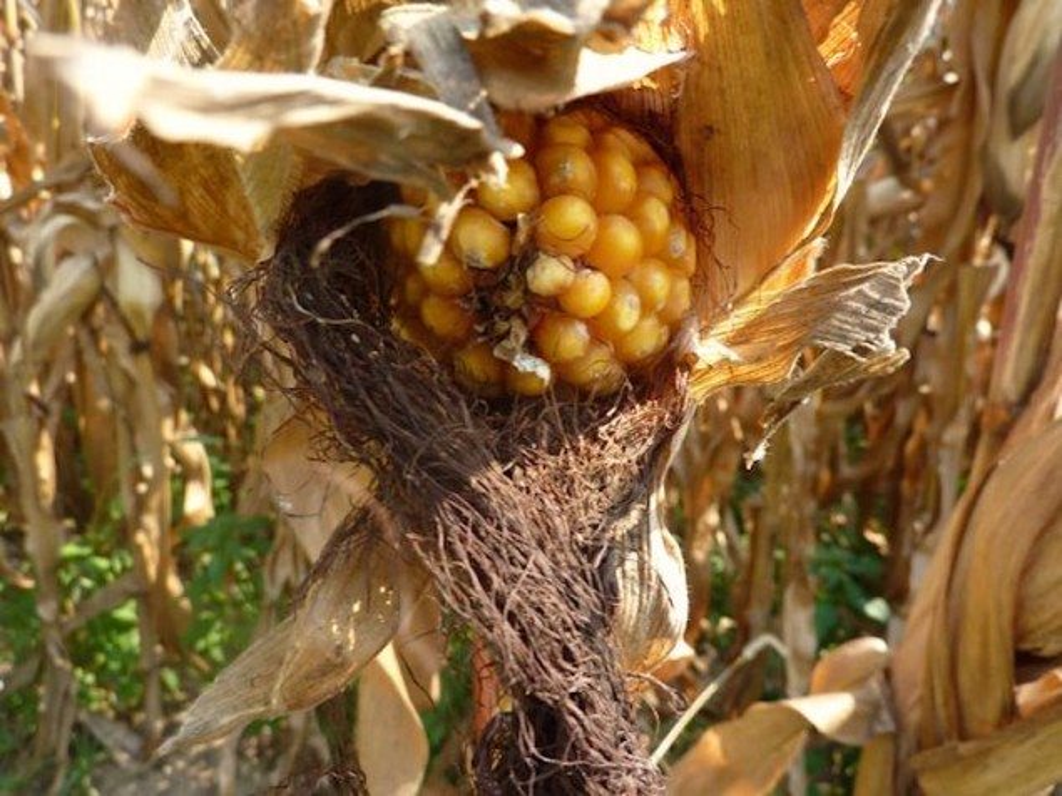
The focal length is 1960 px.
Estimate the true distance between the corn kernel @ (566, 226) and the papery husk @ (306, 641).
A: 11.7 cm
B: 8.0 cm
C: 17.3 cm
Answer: B
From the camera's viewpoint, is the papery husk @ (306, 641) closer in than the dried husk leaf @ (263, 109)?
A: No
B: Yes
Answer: A
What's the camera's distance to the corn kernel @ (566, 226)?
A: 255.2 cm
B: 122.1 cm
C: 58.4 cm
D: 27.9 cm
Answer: D
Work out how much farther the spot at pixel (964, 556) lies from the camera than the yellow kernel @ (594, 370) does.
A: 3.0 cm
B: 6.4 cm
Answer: B
